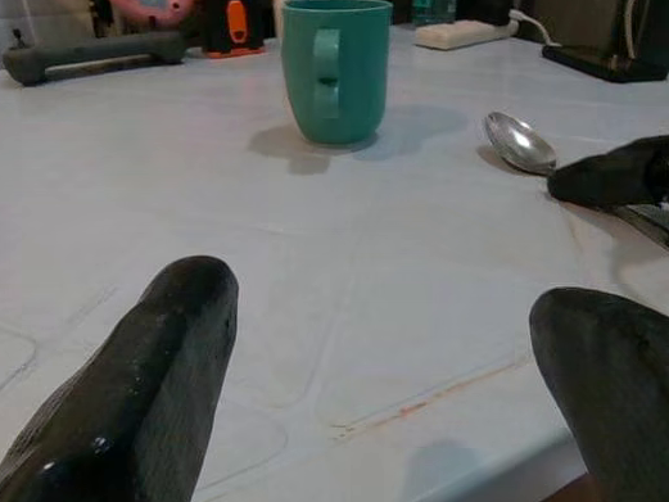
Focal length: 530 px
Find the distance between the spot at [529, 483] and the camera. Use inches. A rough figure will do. 7
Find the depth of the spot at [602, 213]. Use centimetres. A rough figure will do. 29
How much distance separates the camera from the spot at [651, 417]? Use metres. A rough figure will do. 0.07
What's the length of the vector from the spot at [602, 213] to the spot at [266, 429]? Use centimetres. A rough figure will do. 23
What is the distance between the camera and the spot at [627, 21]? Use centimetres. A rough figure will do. 81
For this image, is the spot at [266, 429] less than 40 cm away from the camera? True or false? True.
